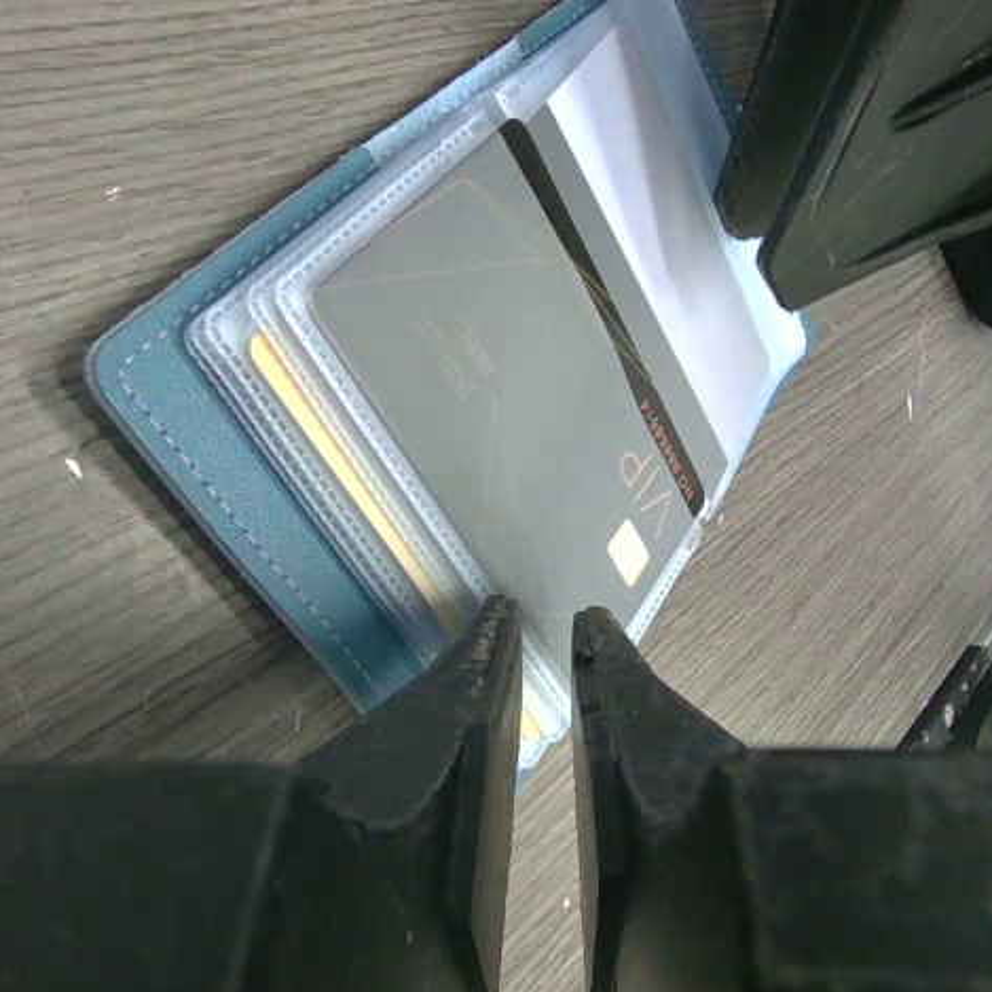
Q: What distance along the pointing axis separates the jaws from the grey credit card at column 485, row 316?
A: About 3.7 centimetres
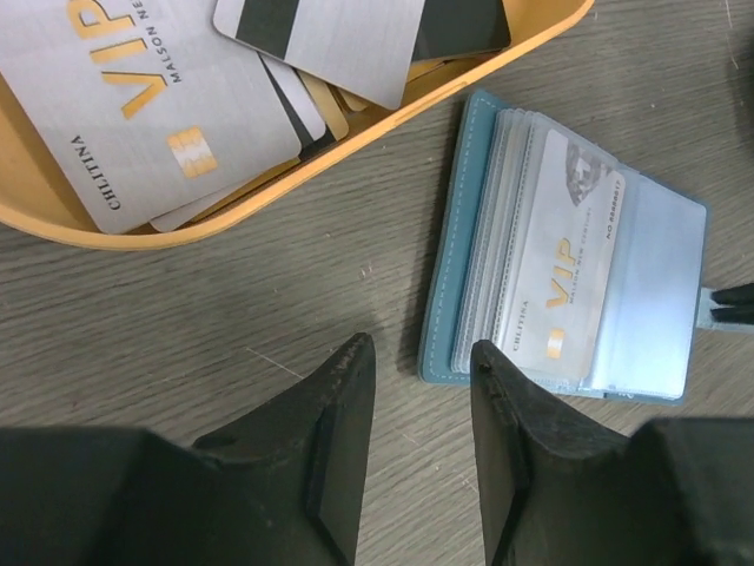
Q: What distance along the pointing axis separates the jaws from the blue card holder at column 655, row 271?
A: About 7.1 centimetres
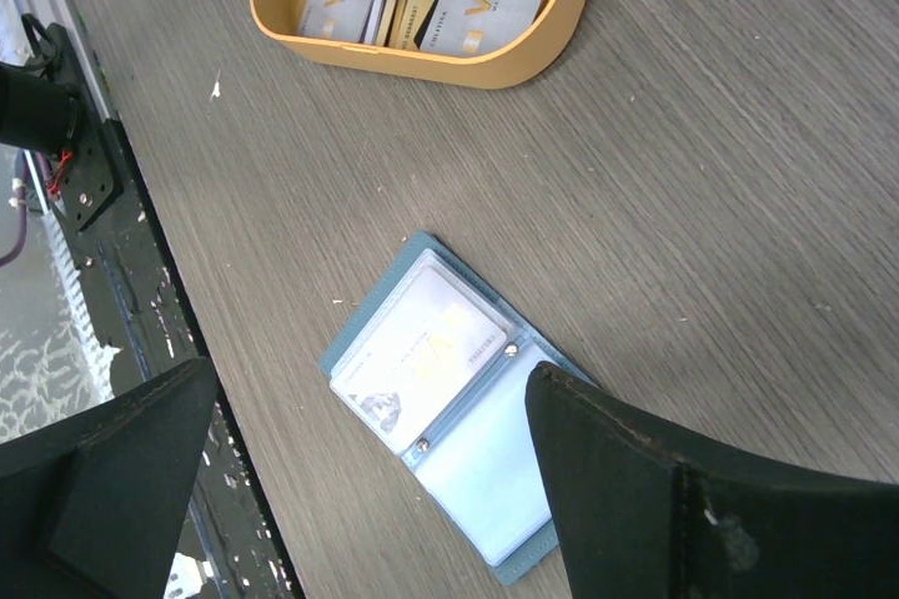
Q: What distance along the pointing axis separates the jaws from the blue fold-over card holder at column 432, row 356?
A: About 7.6 centimetres
